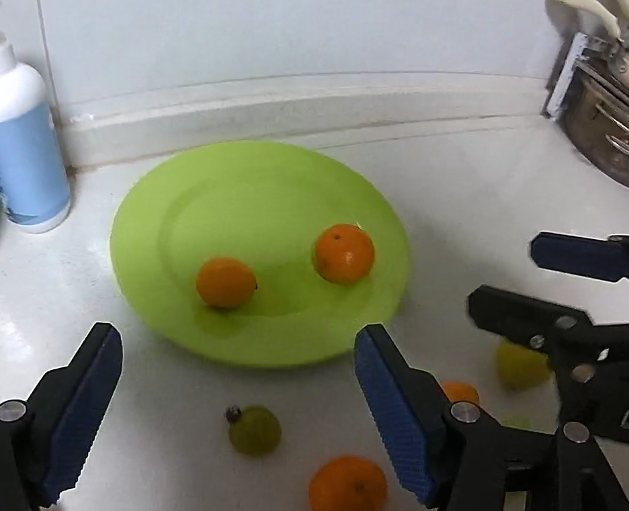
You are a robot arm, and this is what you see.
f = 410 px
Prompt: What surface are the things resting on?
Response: They are on a white countertop.

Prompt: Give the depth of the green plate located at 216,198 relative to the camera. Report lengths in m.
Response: about 0.331 m

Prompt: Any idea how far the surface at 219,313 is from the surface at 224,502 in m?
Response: about 0.119 m

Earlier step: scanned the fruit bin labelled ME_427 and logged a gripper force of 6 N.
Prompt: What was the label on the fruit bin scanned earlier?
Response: The fruit bin was labelled ME_427.

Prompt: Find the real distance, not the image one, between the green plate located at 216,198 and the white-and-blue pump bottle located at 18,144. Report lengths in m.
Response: about 0.165 m

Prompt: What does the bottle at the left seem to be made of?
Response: It seems to be made of plastic.

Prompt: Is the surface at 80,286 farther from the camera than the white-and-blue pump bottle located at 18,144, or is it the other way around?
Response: the surface at 80,286

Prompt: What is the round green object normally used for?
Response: It is a plate, normally used for holding or serving food.

